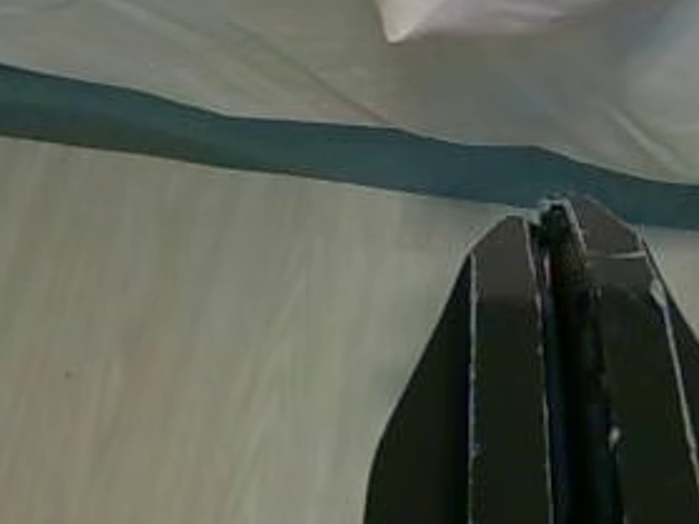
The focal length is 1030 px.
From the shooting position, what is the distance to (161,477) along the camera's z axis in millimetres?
791

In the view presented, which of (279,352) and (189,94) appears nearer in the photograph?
(189,94)

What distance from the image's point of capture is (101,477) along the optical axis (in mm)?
810

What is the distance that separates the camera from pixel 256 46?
49.6 centimetres

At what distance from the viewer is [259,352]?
0.786 metres

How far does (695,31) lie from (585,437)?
31.2 cm

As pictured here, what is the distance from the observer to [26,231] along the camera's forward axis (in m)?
0.902

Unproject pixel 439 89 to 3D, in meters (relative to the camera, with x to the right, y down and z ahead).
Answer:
(0.042, -0.082, 0.479)

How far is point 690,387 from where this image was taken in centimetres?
7.3

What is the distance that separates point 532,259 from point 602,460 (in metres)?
0.025

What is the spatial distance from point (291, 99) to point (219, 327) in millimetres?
302

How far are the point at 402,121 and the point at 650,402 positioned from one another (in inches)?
18.29

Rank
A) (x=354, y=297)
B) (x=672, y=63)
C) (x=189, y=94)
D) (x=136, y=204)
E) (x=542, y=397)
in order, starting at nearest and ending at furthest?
1. (x=542, y=397)
2. (x=672, y=63)
3. (x=189, y=94)
4. (x=354, y=297)
5. (x=136, y=204)

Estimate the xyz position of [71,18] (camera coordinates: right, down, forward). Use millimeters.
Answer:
(-140, -124, 527)

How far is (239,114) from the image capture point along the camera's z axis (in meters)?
0.578

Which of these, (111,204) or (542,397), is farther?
(111,204)

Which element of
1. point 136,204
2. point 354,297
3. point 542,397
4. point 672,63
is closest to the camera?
point 542,397

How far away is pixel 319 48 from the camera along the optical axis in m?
0.481

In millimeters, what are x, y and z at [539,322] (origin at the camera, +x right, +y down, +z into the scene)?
(15, 5, 82)

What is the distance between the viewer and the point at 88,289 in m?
0.860

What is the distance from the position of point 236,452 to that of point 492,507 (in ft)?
2.360

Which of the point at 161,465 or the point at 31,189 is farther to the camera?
the point at 31,189
